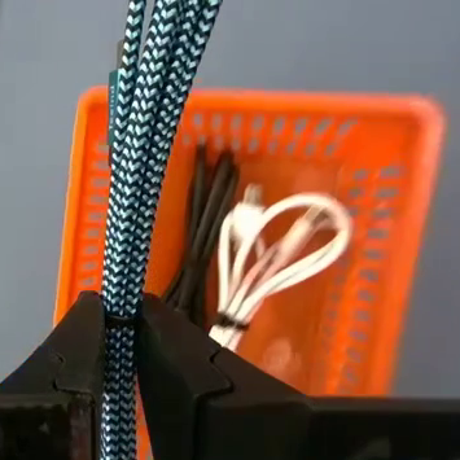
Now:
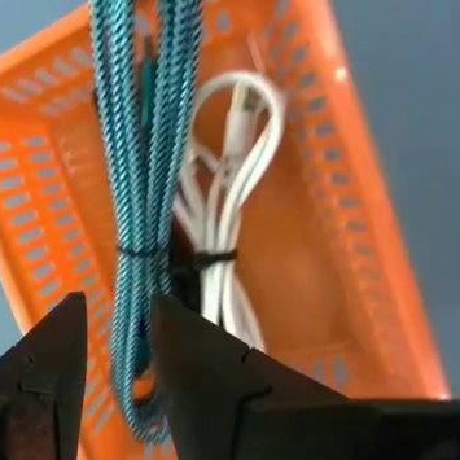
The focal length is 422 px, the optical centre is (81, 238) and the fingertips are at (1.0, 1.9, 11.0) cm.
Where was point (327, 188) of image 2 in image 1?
[347, 309]
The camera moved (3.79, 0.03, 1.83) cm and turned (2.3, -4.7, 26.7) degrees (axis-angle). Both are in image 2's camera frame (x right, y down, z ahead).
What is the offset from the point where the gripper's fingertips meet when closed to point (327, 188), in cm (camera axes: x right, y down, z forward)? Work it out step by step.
In image 1: (347, 309)
Lens distortion: small
Corrected for the turn = (347, 309) rotated by (-2.3, 4.7, -26.7) degrees = (405, 187)
Shift in x = 405 - 327 = 78 px
Pixels from centre = 405 - 81 = 324 px
Depth = (focal length * move right - pixels from centre * move ahead) / shift = (422 * 3.79 - 324 * 1.83) / 78 = (1599.38 - 592.92) / 78 = 1006.46 / 78 = 12.9 cm
Right of the camera = (x - centre x) * depth / focal length = (327 - 81) * 12.9 / 422 = 7.5 cm
Down from the camera = (y - centre y) * depth / focal length = (188 - 238) * 12.9 / 422 = -1.5 cm
From the fingertips = (right, down, depth) - fingertips = (7.5, -1.5, 12.9) - (1.0, 1.9, 11.0) = (6.5, -3.4, 1.9) cm
Between the fingers? no
